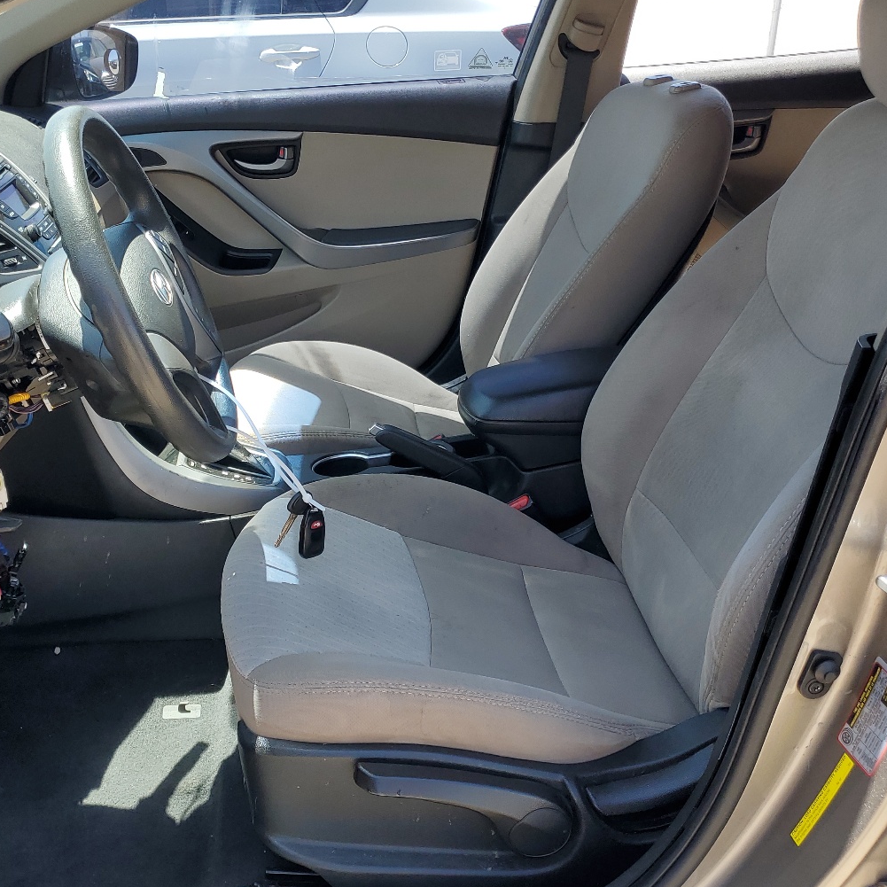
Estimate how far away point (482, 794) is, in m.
0.964
